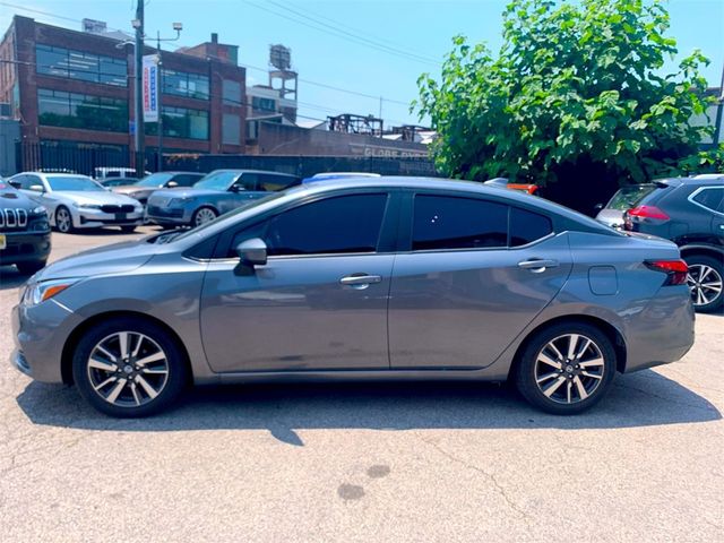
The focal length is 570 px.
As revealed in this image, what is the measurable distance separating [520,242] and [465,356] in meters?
0.88

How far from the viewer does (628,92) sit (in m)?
10.8

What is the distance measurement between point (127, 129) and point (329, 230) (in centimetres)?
4704

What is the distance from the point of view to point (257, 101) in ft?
216

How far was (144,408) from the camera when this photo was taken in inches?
146

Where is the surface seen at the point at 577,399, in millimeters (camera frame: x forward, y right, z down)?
(3955, 1499, 893)

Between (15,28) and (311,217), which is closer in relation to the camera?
(311,217)

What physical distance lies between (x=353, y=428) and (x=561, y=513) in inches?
53.8

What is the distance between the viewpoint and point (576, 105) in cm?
1016

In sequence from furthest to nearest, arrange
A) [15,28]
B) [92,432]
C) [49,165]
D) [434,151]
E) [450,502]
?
[15,28], [49,165], [434,151], [92,432], [450,502]

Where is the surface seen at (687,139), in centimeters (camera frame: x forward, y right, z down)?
(1073, 614, -249)

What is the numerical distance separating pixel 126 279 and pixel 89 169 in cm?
2354

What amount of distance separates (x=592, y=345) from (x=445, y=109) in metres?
9.66

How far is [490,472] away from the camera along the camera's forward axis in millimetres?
3189

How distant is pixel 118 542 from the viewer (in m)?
2.52

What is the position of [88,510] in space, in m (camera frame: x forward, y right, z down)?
(2.74, -1.32, 1.15)

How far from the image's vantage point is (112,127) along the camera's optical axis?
4478cm

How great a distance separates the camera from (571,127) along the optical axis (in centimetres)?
998

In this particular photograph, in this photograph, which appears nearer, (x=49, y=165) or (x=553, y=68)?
(x=553, y=68)

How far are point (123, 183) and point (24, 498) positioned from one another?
22.9 meters

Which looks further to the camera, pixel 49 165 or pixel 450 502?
pixel 49 165

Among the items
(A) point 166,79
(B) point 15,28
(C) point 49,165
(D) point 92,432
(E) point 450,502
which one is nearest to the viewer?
(E) point 450,502

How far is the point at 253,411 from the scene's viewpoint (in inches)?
154
